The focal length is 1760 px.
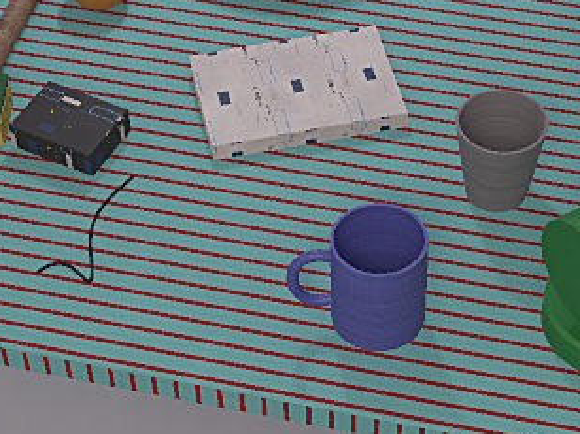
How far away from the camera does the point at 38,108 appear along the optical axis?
1.649 metres

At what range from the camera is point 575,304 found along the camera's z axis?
1.425 m

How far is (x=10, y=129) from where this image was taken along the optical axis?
5.374 feet

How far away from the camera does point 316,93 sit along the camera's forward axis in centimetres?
166.8

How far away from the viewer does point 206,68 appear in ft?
5.562

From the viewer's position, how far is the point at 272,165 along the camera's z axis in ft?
5.348

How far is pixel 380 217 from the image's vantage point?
1.471 m
